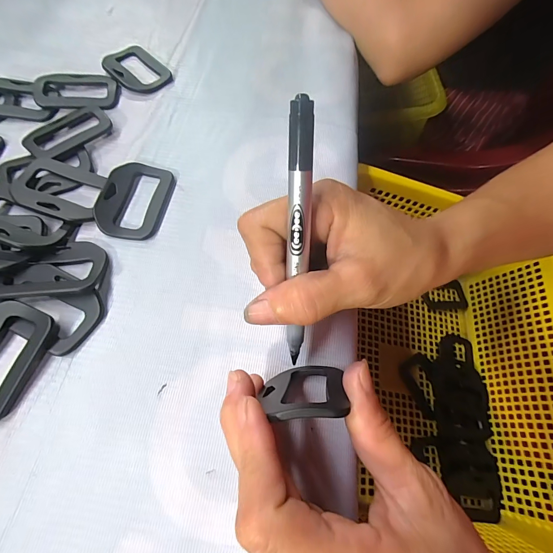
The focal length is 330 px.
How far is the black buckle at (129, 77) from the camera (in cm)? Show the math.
Endpoints: (112, 53), (158, 90)
Physical span ≈ 5.1 cm
Apparent span = √((158 − 112)² + (90 − 53)²) = 59 px
Distance from the camera = focal length × physical span / apparent span = 330 × 5.1 / 59 = 28.5 cm
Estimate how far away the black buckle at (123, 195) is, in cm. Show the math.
Endpoints: (146, 164), (118, 238)
Physical span ≈ 5.4 cm
Apparent span = √((146 − 118)² + (238 − 164)²) = 79 px
Distance from the camera = focal length × physical span / apparent span = 330 × 5.4 / 79 = 22.6 cm
